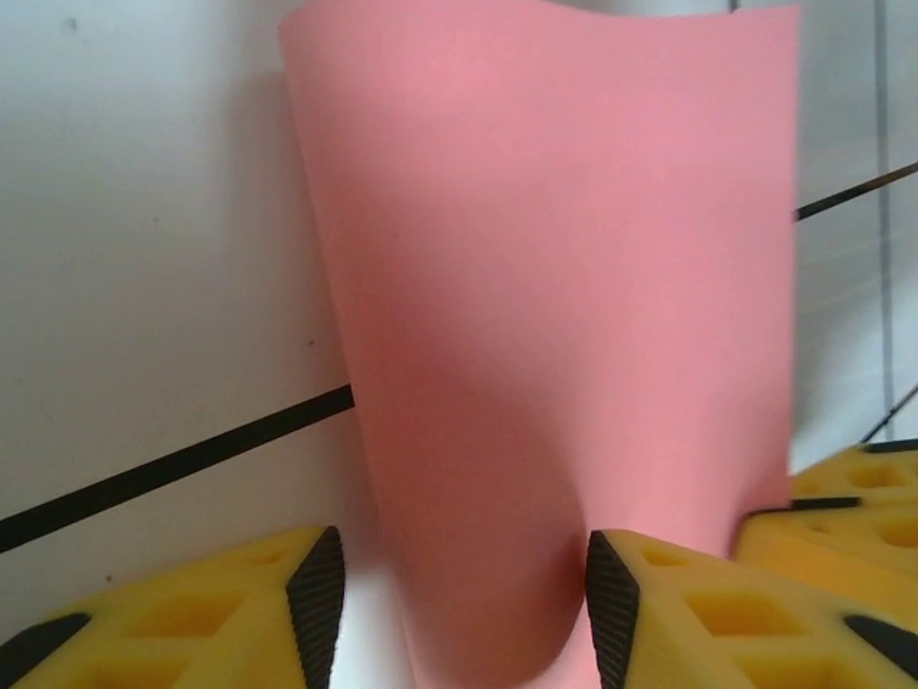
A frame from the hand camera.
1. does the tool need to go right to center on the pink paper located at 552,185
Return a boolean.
True
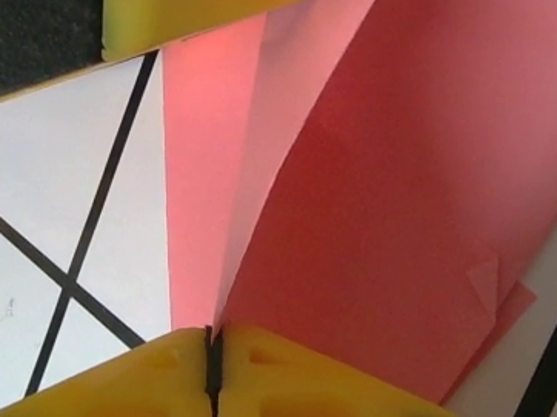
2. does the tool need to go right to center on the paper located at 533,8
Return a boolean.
True
